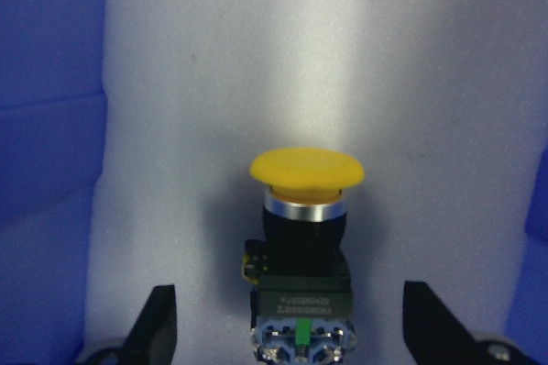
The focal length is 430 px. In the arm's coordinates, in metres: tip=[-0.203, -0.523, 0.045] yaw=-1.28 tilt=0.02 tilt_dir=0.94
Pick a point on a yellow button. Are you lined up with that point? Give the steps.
Yellow button: at (301, 174)
Where the gripper would land: (287, 298)
Error right in the picture ≈ 0.005 m
Error up in the picture ≈ 0.050 m
Picture right, in the arm's axes = (cos(yaw), sin(yaw)) = (cos(-1.28), sin(-1.28)) = (0.287, -0.958)
Picture up, in the arm's axes = (-sin(yaw), cos(yaw)) = (0.958, 0.287)
Move = error right · picture right + error up · picture up = 0.005 · (0.287, -0.958) + 0.050 · (0.958, 0.287) = (0.049, 0.010) m
Goal = tip + move = (-0.203, -0.523) + (0.049, 0.010) = (-0.154, -0.513) m
Distance to move = √(0.049² + 0.010²) = 0.050 m
Lined up (within 0.02 m)? 0.050 ≥ 0.02, so no
